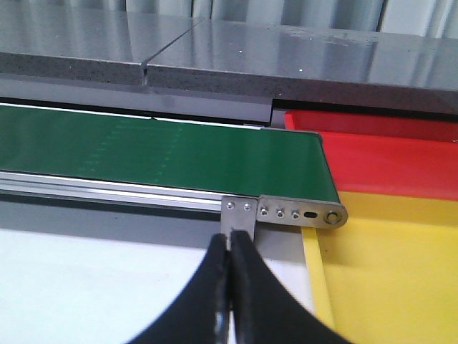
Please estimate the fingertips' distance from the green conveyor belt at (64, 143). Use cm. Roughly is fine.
33 centimetres
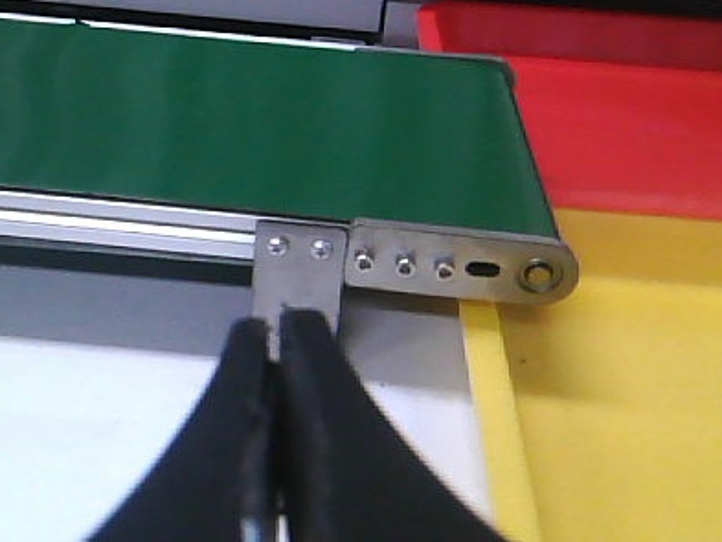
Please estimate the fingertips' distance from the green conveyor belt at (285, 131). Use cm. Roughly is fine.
26 centimetres
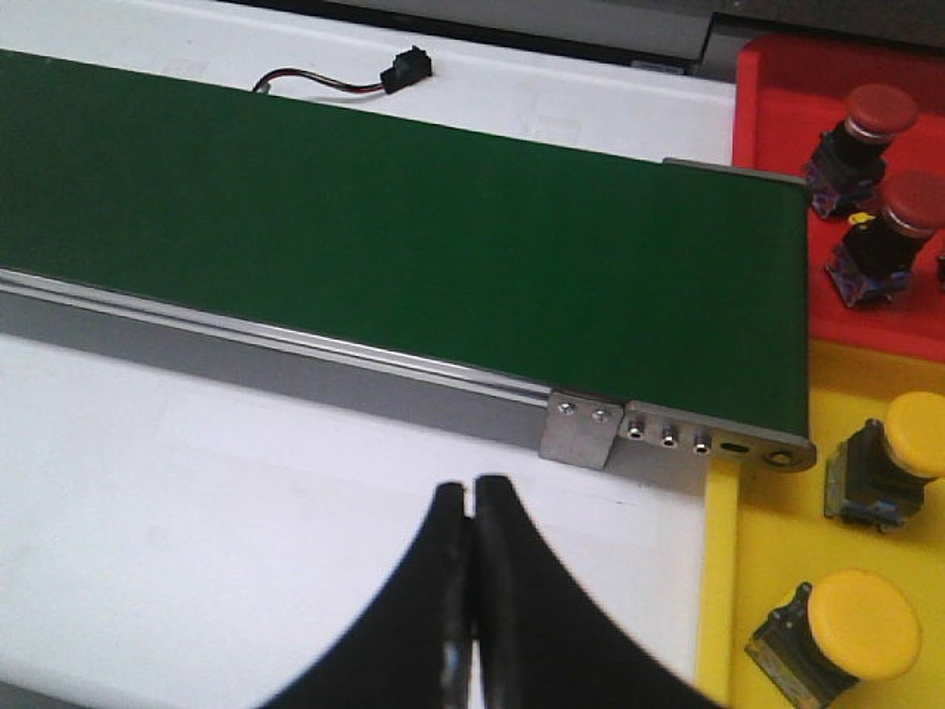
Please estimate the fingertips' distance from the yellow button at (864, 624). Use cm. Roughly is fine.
21 centimetres
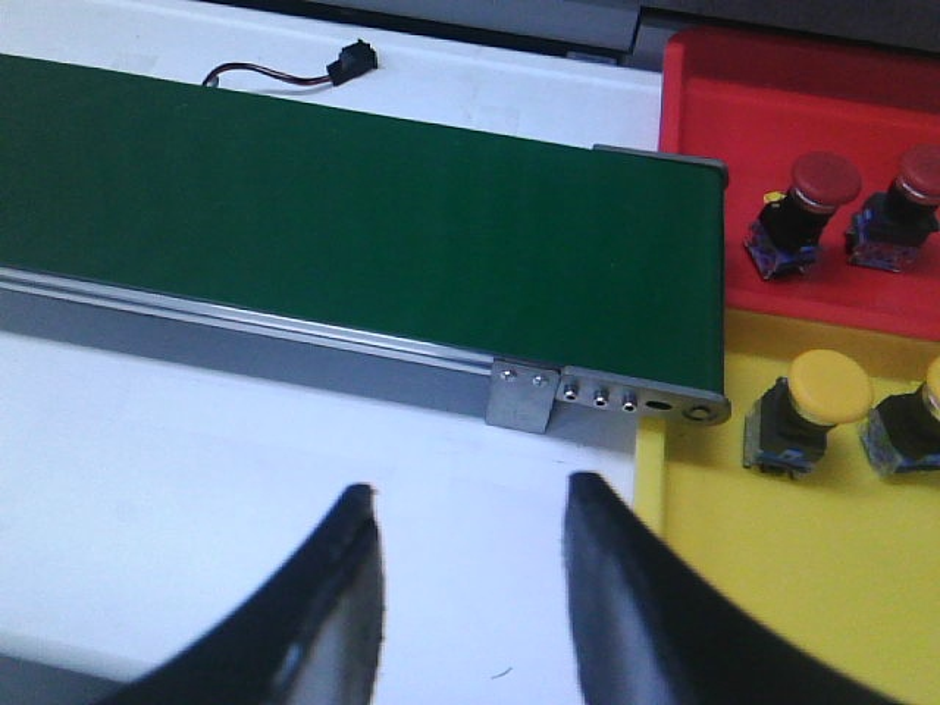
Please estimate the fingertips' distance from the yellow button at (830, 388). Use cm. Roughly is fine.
27 centimetres
